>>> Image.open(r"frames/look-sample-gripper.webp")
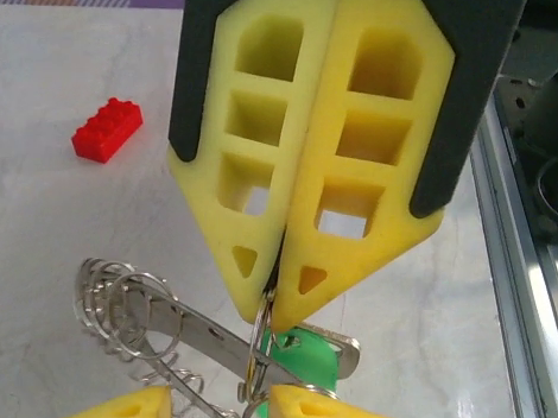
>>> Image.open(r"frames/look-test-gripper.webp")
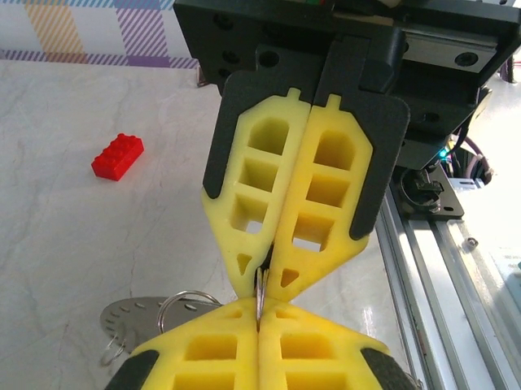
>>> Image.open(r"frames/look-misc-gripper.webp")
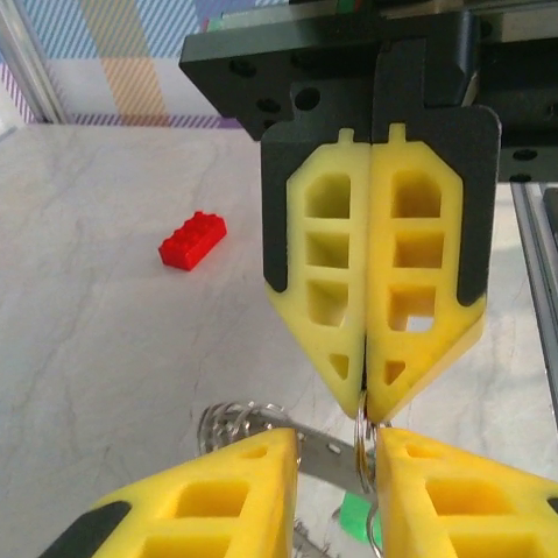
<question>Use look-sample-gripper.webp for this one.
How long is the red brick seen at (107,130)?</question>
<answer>0.068 metres</answer>
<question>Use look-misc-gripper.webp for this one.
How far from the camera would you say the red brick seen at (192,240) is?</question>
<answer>0.419 metres</answer>
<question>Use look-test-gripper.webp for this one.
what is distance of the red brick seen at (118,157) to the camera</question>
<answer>0.381 metres</answer>
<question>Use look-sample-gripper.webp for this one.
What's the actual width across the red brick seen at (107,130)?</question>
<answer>0.034 metres</answer>
